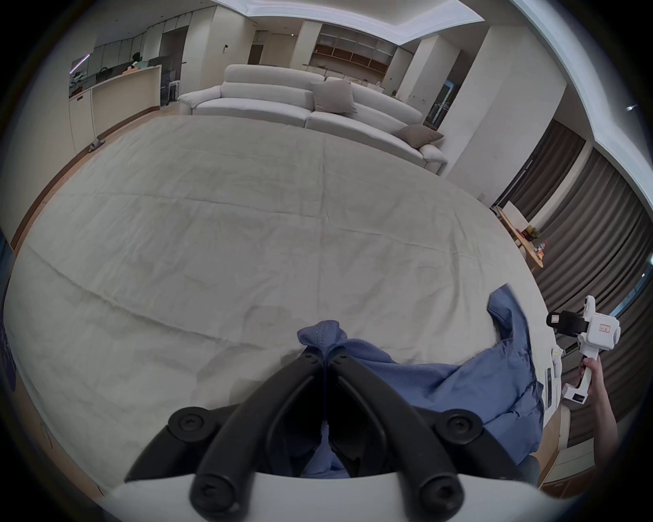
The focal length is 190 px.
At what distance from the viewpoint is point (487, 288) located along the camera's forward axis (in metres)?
0.374

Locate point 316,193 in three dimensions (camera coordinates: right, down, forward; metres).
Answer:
(-0.021, -0.139, 0.376)

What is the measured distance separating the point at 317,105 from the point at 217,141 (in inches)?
65.13

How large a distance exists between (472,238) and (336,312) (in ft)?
1.784

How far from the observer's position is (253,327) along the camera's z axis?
0.196m

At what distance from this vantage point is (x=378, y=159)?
647mm

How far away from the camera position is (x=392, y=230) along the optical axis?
1.227 feet

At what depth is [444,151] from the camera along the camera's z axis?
58.54 inches

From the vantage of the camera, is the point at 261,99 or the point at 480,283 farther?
the point at 261,99

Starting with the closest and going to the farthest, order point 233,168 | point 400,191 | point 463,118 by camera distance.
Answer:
point 233,168
point 400,191
point 463,118

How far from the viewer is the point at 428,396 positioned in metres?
0.166

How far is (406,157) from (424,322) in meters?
1.717

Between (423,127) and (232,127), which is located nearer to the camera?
(232,127)

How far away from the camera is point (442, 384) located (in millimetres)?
189

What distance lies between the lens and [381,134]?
59.34 inches

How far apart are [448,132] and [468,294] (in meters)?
1.985

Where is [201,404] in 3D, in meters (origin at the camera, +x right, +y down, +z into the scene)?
(-0.124, 0.142, 0.130)

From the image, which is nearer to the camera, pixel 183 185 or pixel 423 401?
pixel 423 401

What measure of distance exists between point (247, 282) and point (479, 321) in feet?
1.393

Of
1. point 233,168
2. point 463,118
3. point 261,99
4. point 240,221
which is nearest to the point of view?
point 240,221

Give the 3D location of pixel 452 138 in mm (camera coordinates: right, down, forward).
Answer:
(1214, -1188, 1356)

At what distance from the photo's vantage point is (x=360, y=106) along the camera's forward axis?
159.1 centimetres

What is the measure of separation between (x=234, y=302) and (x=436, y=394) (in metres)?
0.262
